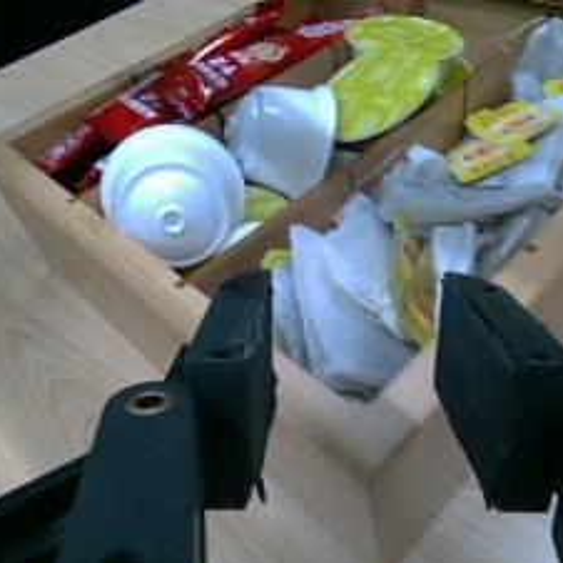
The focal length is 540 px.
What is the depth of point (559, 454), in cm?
7.4
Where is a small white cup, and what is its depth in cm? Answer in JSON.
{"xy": [282, 118], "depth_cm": 20.3}
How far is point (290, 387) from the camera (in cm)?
12.9
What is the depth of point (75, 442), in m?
0.215
